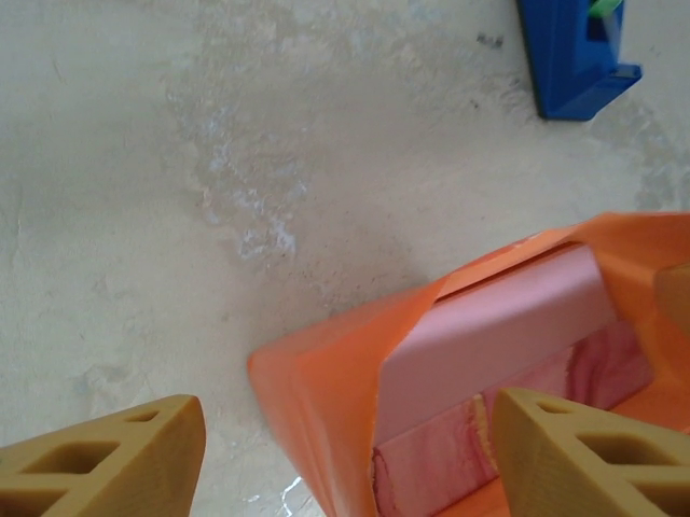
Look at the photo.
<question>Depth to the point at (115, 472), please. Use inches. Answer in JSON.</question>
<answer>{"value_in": 2.4}</answer>
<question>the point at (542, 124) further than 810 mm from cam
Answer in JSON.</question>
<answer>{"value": false}</answer>
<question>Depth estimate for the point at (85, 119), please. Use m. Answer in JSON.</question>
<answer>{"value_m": 0.283}</answer>
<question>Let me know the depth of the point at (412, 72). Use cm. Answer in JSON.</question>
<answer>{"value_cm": 36.6}</answer>
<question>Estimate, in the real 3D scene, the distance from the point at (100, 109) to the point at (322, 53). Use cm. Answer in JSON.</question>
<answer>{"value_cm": 17.4}</answer>
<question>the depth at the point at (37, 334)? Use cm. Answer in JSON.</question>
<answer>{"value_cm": 25.3}</answer>
